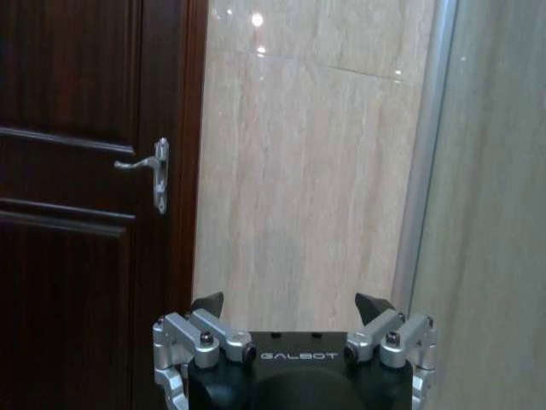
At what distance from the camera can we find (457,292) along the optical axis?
2.263ft

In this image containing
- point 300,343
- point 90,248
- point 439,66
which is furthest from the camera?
point 90,248

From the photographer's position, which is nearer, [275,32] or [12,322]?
[275,32]

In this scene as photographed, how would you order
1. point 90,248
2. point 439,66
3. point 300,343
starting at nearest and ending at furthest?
point 300,343
point 439,66
point 90,248

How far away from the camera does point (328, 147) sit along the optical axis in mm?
648

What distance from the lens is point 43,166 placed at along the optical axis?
2.356ft

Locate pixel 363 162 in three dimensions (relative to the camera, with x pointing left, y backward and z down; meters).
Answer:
(-0.212, -0.656, -0.086)

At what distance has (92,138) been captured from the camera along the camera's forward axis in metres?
0.714

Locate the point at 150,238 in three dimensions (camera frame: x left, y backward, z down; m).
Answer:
(0.341, -0.755, 0.058)

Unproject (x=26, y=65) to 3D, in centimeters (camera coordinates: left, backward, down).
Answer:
(62.0, -68.6, -27.2)

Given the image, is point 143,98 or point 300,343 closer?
point 300,343

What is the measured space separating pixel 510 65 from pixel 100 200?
1.050m

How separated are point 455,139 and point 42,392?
1.241 m

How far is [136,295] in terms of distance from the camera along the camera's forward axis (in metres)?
0.776

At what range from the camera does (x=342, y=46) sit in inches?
24.47

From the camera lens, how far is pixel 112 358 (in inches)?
31.50

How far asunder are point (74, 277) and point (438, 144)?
3.189 ft

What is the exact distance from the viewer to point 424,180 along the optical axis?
63.3 centimetres

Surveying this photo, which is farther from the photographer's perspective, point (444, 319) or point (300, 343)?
point (444, 319)

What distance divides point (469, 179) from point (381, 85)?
0.283 m

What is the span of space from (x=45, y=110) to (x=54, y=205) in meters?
0.184

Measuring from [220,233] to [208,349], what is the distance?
21.57 inches

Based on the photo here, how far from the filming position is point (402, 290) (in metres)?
0.671
